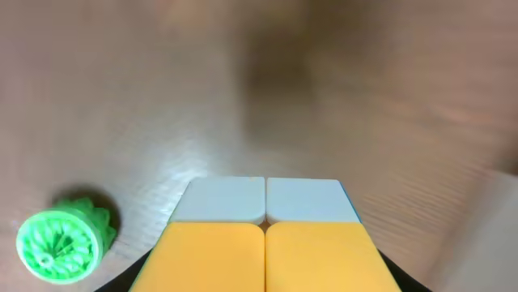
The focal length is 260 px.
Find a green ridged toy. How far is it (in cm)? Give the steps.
Position in the image: (57, 244)
Endpoints: (50, 207), (86, 277)
Span in the image = √((86 - 50)² + (277 - 207)²) = 79 px
Real span ≈ 5.3 cm
Depth = focal length × real span / span in the image = 260 × 5.3 / 79 = 17.4 cm
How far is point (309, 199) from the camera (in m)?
0.083
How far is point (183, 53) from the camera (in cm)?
18.3
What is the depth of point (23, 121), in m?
0.182
